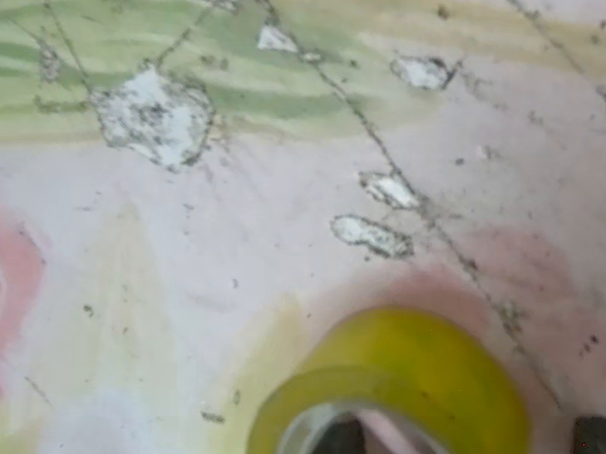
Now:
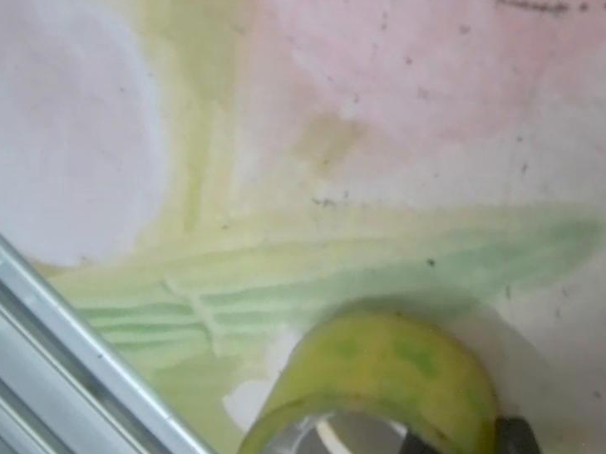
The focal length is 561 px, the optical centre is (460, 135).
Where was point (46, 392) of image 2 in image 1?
out of view
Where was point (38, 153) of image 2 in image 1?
out of view
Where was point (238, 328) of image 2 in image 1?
out of view
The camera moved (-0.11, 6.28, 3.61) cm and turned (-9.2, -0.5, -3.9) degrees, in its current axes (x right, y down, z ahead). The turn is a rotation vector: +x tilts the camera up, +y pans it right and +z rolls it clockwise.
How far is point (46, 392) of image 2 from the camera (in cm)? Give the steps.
Same point in image 1: out of view, so can't triangulate
Depth by eye ≈ 14.2 cm
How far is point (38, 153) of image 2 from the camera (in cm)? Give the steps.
Same point in image 1: out of view, so can't triangulate
Depth by eye ≈ 11.6 cm
